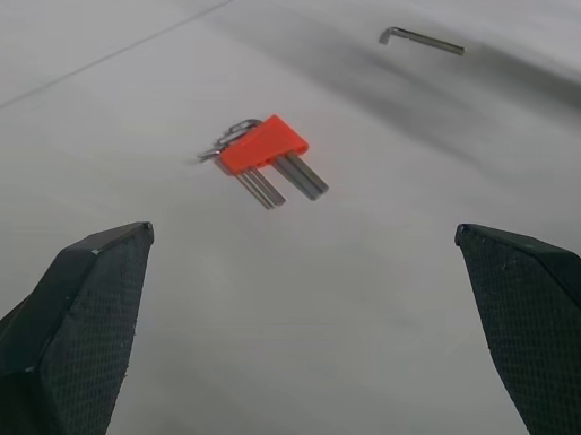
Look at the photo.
### What's the camera depth reading for the loose hex key at (418, 40)? Report lengths in cm. A rough figure will do. Tell me briefly.
Depth: 36 cm.

### Straight-line distance, pixel (432, 106) to the loose hex key at (418, 40)? Report lengths in cm. A rough figure will do. Tell me briefly.
They're about 9 cm apart.

### Where along the depth axis is pixel (109, 400), counting from the camera? Report lengths in cm. A rough figure will do. Tell me briefly.
Estimated at 7 cm.

### From this vantage point, how far off is pixel (192, 155)? Report lengths in cm. A rough figure will do. Tell me briefly.
Around 24 cm.

### does pixel (393, 146) exceed 10 cm in distance from the camera
yes

